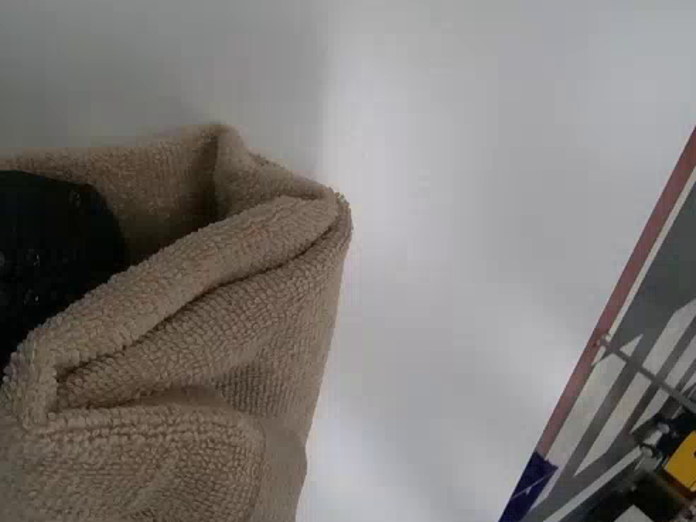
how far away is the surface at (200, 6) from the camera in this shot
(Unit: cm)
17.8 cm
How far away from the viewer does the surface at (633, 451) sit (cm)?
658.2 cm
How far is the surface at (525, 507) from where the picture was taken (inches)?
90.0 in
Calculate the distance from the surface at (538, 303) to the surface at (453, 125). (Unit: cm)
23.6 cm
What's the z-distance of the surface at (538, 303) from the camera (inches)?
18.4 in
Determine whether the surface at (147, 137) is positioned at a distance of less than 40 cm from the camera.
yes
